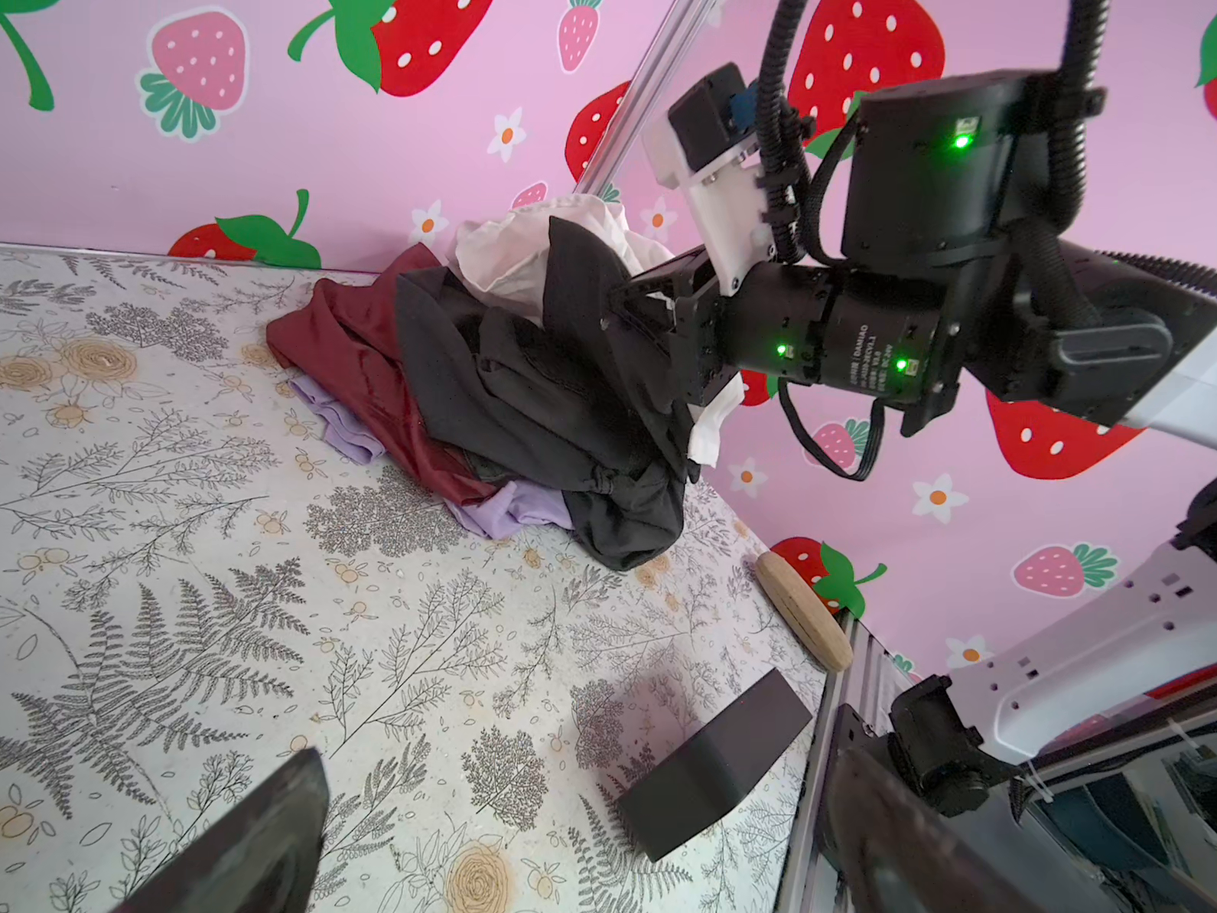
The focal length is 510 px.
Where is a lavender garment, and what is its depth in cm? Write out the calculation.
Pixel: (346, 435)
Edge pixels: (294, 386), (374, 458)
Size in pixels = √((374 - 294)² + (458 - 386)²) = 108 px
Actual size ≈ 9.2 cm
Distance from the camera = focal length × actual size / size in pixels = 510 × 9.2 / 108 = 43.4 cm
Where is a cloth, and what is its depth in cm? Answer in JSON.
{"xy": [340, 342], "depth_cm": 44.3}
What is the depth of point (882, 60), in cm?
60.2
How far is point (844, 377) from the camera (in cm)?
24.5
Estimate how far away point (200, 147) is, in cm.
42.1
